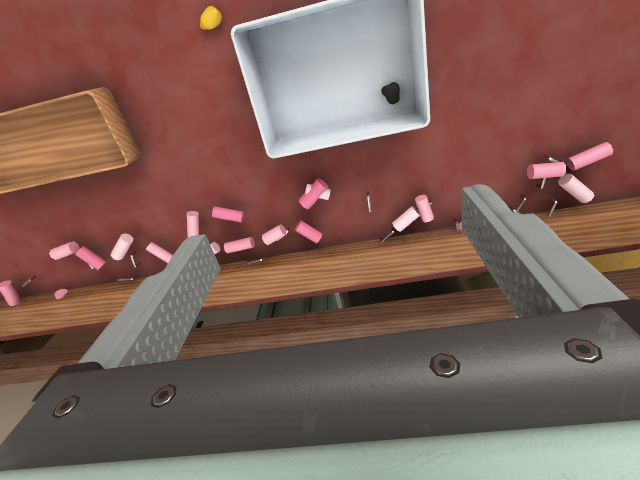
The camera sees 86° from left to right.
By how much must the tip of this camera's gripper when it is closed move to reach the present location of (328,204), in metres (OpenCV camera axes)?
(0.010, -0.058, 0.443)

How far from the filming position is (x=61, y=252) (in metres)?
0.631

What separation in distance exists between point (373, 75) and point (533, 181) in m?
0.312

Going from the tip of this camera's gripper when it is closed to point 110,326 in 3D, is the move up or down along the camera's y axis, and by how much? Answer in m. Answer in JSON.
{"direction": "down", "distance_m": 0.031}

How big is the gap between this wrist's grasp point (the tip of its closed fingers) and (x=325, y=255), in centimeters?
45.9

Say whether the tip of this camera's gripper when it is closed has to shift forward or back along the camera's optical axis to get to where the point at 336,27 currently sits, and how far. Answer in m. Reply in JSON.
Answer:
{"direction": "forward", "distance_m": 0.305}

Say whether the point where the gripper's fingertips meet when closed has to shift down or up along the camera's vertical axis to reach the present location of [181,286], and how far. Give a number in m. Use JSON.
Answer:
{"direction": "down", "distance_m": 0.021}

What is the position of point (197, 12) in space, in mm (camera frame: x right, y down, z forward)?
(-163, -303, 460)

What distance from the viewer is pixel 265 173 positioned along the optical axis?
0.571 meters

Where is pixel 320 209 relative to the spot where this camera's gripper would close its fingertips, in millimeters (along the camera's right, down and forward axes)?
(-4, -49, 448)

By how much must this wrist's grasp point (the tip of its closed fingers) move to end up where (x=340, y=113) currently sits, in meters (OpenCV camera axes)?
(0.026, -0.185, 0.361)

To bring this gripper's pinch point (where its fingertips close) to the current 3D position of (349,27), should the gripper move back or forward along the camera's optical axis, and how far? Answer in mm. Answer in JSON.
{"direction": "forward", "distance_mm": 305}

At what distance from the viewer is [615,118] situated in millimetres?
505

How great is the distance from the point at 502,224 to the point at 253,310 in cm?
128.3

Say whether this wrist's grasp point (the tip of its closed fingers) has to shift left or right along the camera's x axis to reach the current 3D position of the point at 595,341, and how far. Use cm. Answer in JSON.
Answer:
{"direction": "right", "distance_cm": 3.8}

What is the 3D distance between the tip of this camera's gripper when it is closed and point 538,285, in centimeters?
8.4

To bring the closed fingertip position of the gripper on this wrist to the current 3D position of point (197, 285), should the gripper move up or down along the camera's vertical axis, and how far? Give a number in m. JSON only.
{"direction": "down", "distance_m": 0.022}

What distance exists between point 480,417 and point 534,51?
1.867 feet

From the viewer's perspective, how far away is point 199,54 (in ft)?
1.592

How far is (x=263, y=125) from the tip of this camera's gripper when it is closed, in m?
0.358
